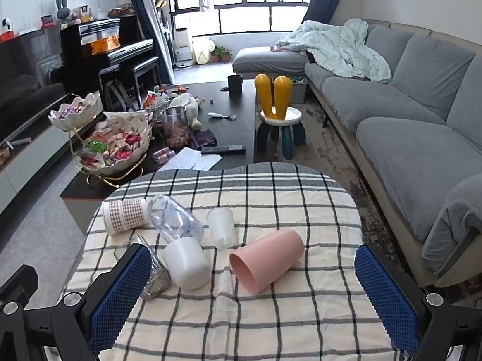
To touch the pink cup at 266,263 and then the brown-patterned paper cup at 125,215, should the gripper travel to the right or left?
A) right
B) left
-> B
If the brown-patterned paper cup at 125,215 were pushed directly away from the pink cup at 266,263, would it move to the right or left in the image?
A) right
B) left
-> B
